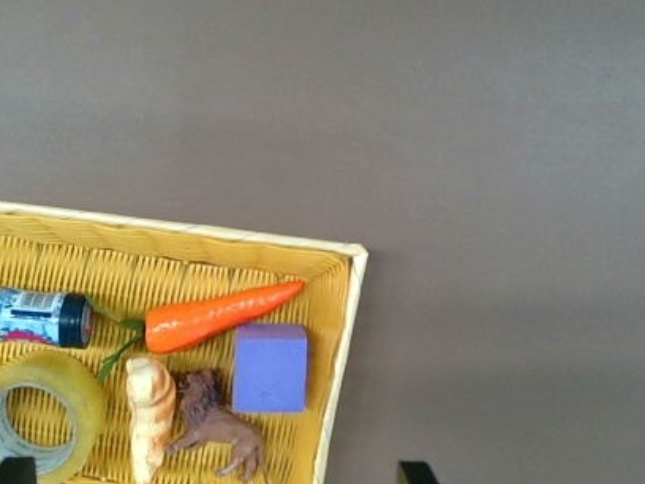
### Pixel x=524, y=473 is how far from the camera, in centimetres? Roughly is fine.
60 cm, roughly.

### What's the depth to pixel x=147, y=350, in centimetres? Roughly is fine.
55 cm.

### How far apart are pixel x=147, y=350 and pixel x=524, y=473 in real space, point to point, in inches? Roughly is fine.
It's about 15 in.

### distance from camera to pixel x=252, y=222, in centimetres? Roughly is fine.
It's roughly 55 cm from the lens.

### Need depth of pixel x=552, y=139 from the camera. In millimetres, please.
Around 569 mm.

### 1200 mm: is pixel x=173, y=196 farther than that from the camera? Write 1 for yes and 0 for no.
0

